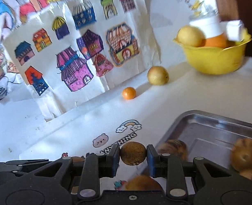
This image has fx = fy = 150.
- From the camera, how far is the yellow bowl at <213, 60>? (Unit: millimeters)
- 306 mm
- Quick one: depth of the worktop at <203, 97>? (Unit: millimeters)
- 311 mm
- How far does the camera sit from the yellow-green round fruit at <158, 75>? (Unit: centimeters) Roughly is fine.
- 38 cm
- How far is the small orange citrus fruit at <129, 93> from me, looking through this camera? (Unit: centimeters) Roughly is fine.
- 39 cm
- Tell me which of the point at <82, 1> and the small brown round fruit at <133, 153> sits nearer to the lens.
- The small brown round fruit at <133, 153>
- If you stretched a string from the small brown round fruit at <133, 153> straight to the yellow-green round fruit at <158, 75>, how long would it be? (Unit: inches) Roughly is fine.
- 11 in
